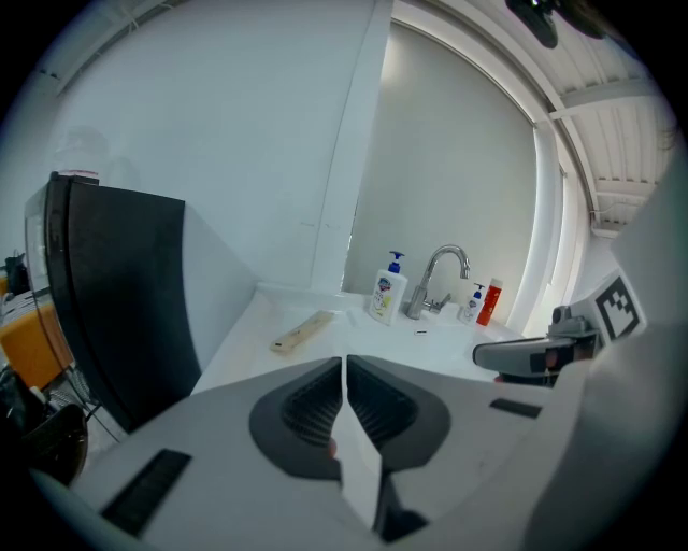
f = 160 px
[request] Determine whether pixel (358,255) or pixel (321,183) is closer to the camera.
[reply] Pixel (321,183)
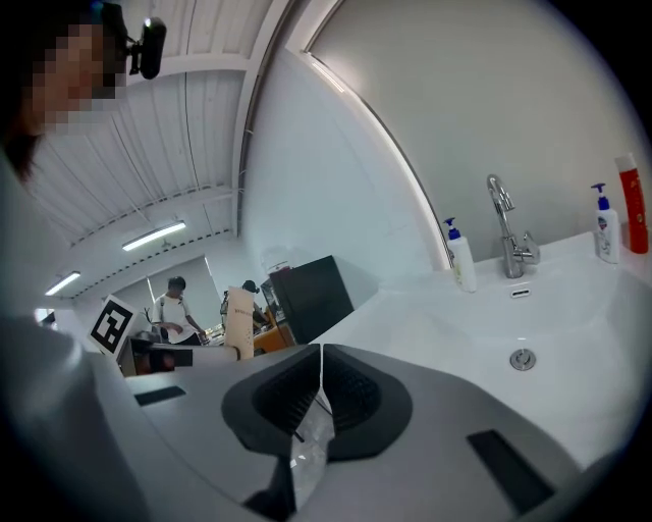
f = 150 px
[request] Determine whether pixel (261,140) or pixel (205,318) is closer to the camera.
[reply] Pixel (261,140)
